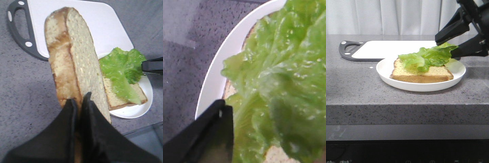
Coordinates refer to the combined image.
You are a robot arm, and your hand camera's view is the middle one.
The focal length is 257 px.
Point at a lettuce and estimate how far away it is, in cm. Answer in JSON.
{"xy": [302, 68], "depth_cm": 12.4}
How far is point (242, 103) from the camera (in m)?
0.150
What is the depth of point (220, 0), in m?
0.322
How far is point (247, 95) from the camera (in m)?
0.152
